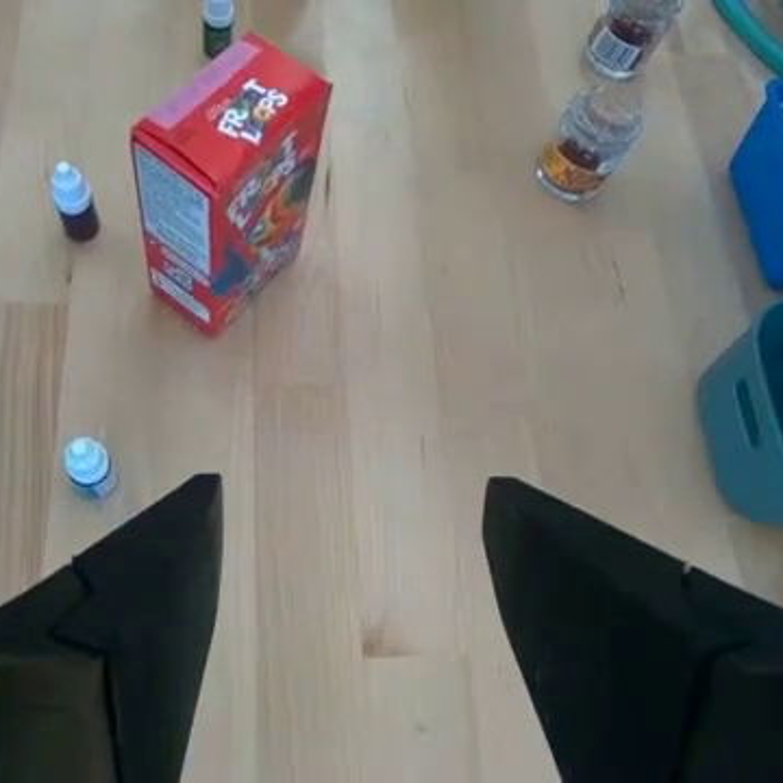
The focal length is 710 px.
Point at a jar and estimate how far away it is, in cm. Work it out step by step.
Pixel: (599, 122)
Edges: (561, 120), (621, 160)
Size in the image = sqrt((621 - 561)^2 + (160 - 120)^2) = 72 px
True size: about 3.9 cm
Depth = focal length * true size / size in the image = 710 * 3.9 / 72 = 38.5 cm
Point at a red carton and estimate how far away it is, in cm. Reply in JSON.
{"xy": [227, 142], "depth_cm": 25.7}
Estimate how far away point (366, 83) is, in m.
0.438
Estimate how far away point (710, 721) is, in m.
0.058
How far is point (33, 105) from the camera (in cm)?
40.9
